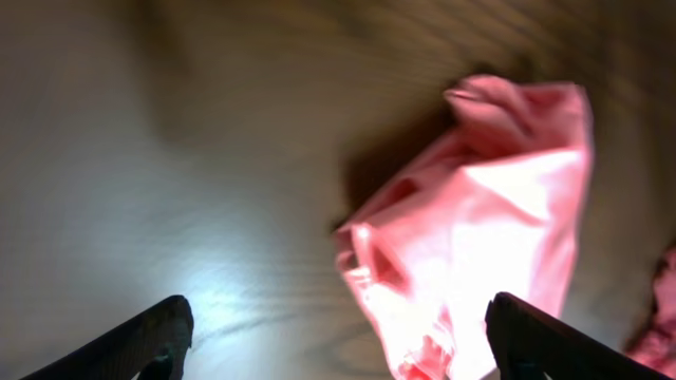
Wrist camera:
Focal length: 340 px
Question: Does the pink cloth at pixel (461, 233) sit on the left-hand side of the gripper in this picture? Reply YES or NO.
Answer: NO

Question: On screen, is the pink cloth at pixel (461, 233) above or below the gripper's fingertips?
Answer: above

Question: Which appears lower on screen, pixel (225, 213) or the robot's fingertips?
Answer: the robot's fingertips

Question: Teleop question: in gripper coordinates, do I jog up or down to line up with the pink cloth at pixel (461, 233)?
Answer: down

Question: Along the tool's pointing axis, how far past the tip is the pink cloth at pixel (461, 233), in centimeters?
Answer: 9.8 cm

